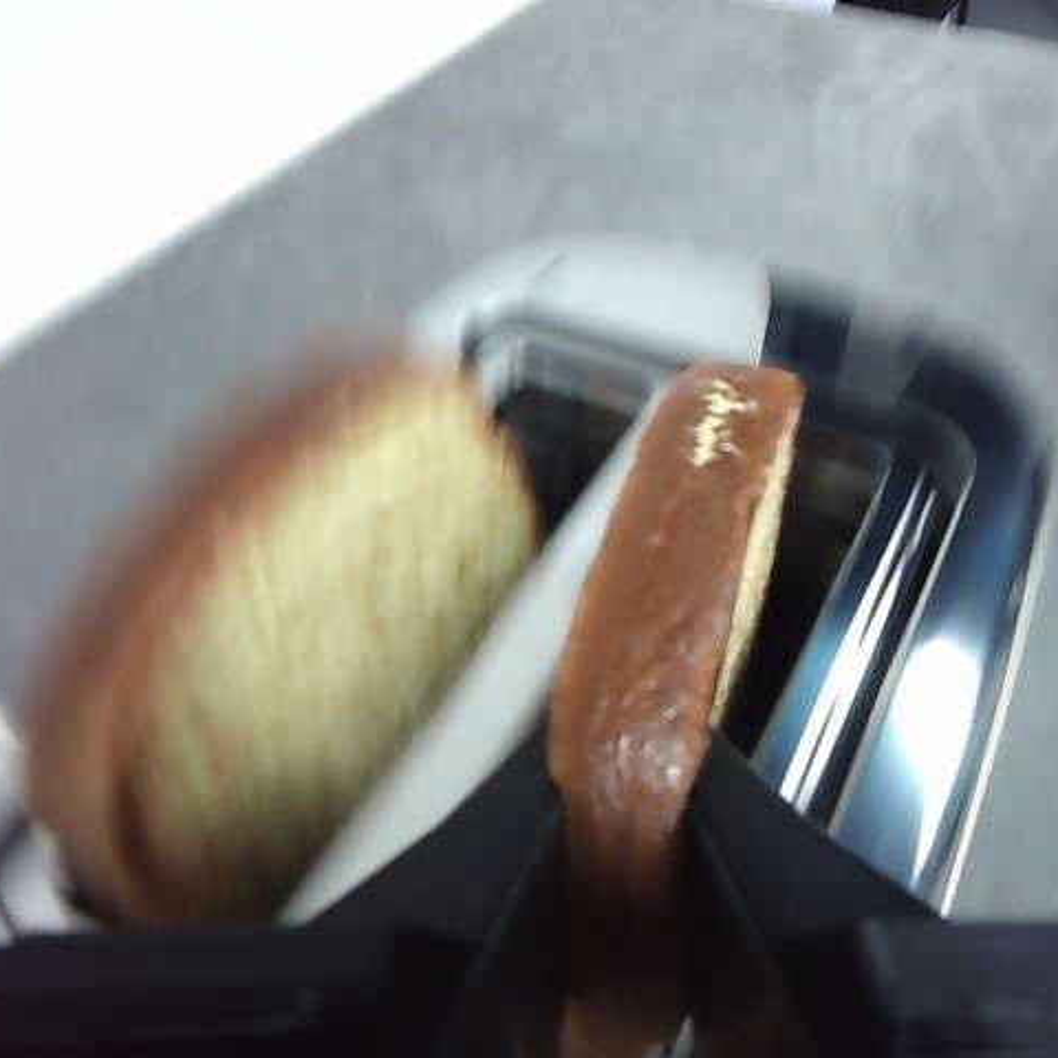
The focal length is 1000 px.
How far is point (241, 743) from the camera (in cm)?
16.1
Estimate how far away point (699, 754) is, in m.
0.10
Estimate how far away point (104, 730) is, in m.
0.14
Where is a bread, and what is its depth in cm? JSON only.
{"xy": [261, 649], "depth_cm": 16.1}
